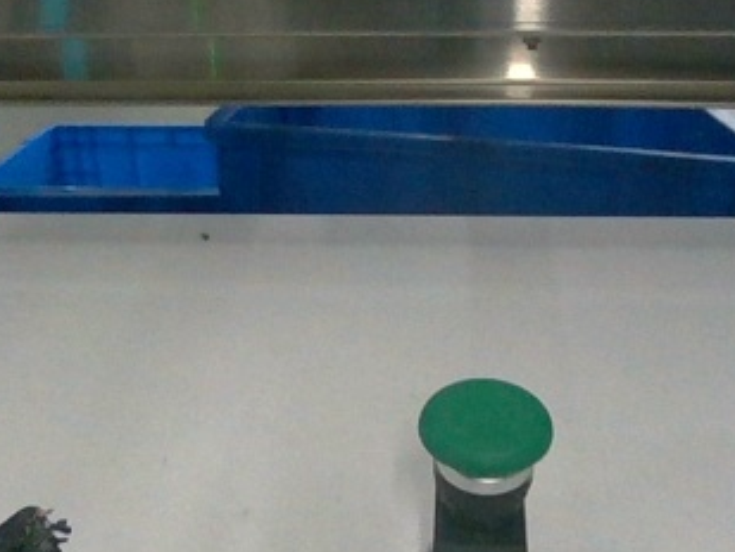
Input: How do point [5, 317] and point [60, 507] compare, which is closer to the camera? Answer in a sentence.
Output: Measured from the camera, the closer of point [5, 317] and point [60, 507] is point [60, 507].
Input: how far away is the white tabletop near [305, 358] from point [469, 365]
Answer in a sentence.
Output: From point [469, 365] to the white tabletop near [305, 358] it is 2.8 inches.
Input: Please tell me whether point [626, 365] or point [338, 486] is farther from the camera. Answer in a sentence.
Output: Between point [338, 486] and point [626, 365], the one that lies farther from the camera is point [626, 365].
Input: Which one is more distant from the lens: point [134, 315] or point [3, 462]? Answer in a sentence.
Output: Between point [134, 315] and point [3, 462], the greater distance from the camera belongs to point [134, 315].
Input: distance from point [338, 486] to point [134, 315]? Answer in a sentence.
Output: The vector from point [338, 486] to point [134, 315] has a length of 6.0 inches.
